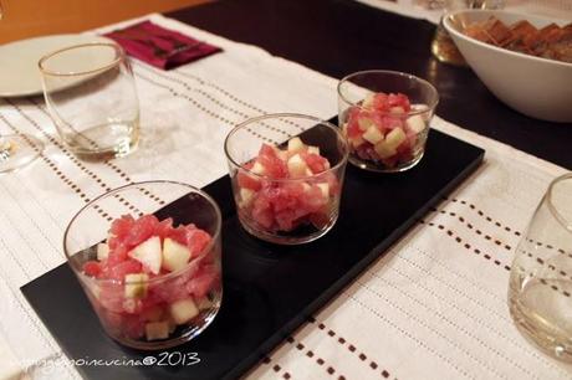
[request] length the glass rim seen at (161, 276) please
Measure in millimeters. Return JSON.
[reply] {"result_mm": 88}
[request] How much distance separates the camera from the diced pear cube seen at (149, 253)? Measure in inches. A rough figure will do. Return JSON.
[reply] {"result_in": 16}
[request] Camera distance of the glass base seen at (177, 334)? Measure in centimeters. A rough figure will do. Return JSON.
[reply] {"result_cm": 41}
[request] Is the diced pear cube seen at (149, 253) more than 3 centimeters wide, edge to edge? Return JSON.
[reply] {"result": false}
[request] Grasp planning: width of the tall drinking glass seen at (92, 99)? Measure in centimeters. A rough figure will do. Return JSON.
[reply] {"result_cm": 9}
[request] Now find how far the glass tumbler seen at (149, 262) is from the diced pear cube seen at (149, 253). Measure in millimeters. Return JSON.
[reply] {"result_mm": 5}
